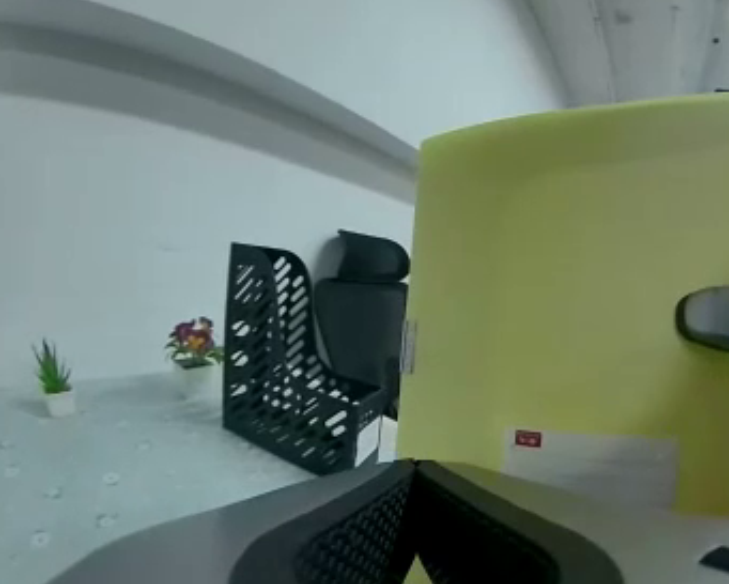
Distance to the point at 445,86 exceeds distance to the holder located at 283,360 by how much?
69.7 centimetres.
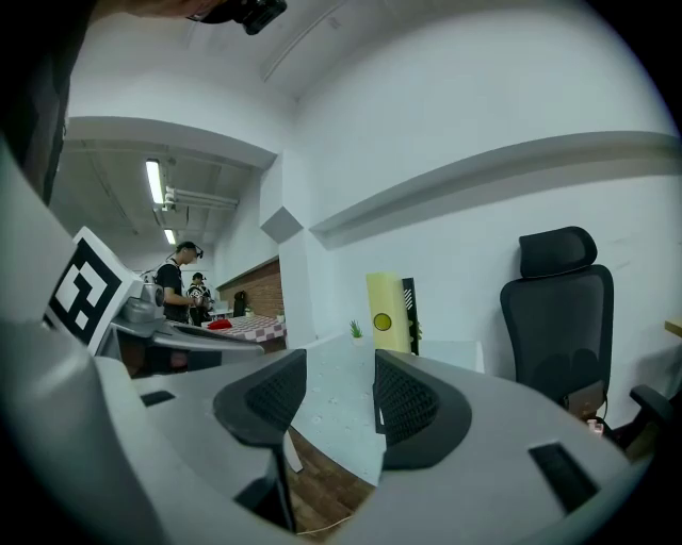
Distance to the point at 238,216 exceeds distance to the folder located at 386,311 by how much?
229.6 centimetres.
